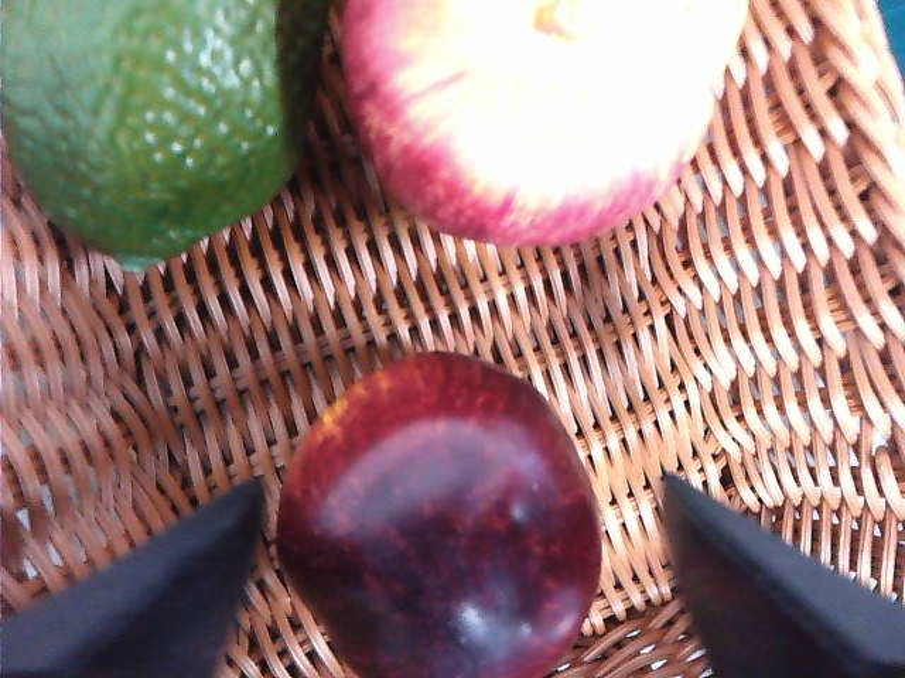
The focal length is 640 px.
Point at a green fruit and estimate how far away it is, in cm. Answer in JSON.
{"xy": [143, 119], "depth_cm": 10.5}
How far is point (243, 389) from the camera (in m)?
0.153
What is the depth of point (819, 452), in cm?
15.0
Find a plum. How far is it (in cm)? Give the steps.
Pixel: (441, 521)
Edge pixels: (279, 514), (597, 514)
Apparent span = 597 - 279 = 318 px
Physical span ≈ 5.4 cm
Distance from the camera = focal length · physical span / apparent span = 640 · 5.4 / 318 = 10.9 cm
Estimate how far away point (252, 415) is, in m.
0.154
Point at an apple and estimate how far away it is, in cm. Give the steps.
Pixel: (538, 115)
Edge pixels: (357, 122), (707, 122)
Apparent span = 707 - 357 = 350 px
Physical span ≈ 5.8 cm
Distance from the camera = focal length · physical span / apparent span = 640 · 5.8 / 350 = 10.6 cm
